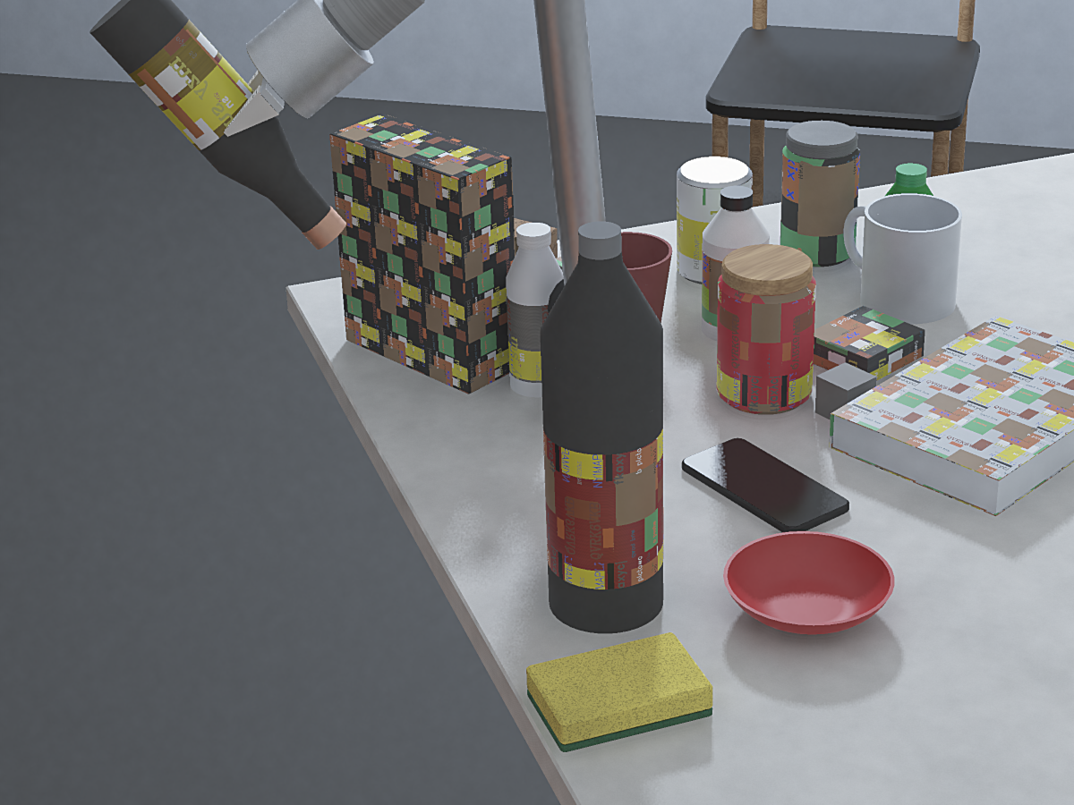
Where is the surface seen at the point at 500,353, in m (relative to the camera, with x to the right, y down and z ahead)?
(-0.033, -0.045, 1.949)

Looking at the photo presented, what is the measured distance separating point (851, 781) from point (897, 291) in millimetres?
697

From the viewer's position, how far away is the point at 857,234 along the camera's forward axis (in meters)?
2.21

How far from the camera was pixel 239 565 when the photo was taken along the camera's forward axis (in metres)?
3.27

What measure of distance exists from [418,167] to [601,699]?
1.906ft

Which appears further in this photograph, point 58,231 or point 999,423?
point 58,231

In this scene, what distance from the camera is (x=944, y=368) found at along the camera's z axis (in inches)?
73.92

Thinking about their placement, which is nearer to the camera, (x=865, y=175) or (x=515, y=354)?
(x=515, y=354)

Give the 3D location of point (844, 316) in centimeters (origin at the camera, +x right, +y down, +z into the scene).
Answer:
(28.7, -8.1, 198.8)

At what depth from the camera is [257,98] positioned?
153.0 cm

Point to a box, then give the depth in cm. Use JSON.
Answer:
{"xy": [868, 343], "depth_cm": 193.9}

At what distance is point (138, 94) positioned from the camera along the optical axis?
5103 millimetres

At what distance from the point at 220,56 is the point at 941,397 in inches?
26.98

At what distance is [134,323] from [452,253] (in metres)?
2.25

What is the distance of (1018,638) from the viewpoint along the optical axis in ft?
5.17

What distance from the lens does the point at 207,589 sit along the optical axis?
3211 mm

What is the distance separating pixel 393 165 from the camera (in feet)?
6.19

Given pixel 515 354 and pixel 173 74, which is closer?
pixel 173 74

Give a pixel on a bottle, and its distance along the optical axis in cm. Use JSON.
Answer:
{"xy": [529, 305], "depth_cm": 188.2}
